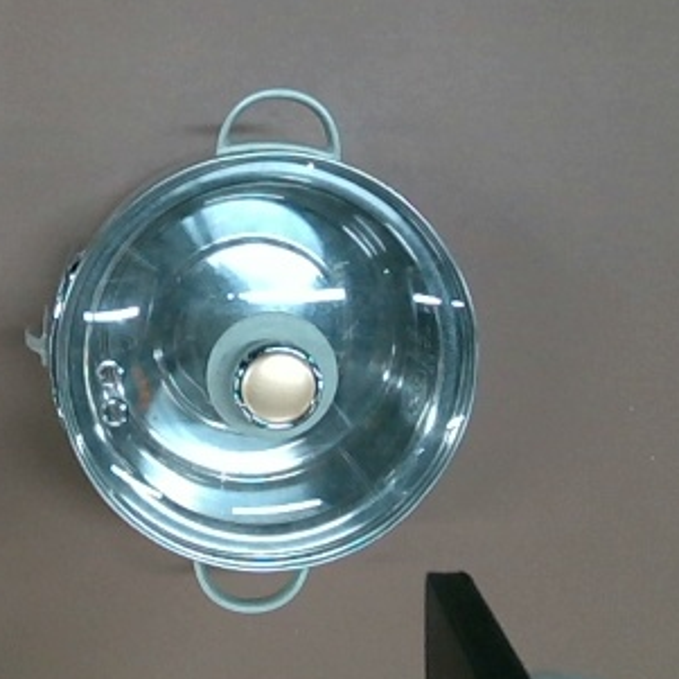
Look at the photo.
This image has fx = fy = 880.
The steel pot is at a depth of 0.459 meters.
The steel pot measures 0.245 meters across.
